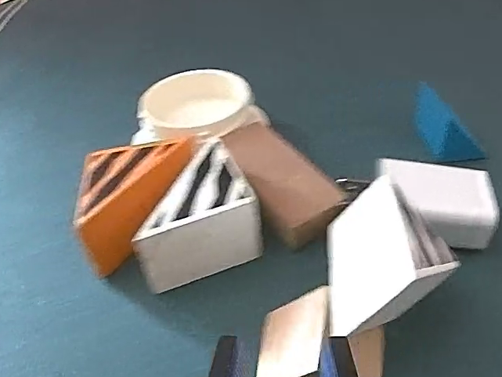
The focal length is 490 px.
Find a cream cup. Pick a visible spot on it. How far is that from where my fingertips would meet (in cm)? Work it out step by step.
Where the fingertips would meet: pixel (287, 353), depth ≈ 13.1 cm
Cream cup: pixel (199, 102), depth ≈ 22.1 cm
Forward = object depth − fingertip depth = 22.1 − 13.1 = 9.0 cm
Right of the fingertips ≈ -4.1 cm
Down from the fingertips ≈ -9.3 cm
Straight-line distance = √(forward² + right² + down²) = √(9.0² + (-4.1)² + (-9.3)²) = 13.6 cm
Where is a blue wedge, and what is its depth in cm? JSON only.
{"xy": [442, 129], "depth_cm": 20.4}
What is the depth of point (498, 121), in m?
0.242
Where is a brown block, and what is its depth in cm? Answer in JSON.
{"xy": [293, 184], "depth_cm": 18.8}
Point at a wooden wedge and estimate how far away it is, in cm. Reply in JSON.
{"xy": [293, 349], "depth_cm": 14.3}
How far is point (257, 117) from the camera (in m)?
0.239
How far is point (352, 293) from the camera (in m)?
0.134
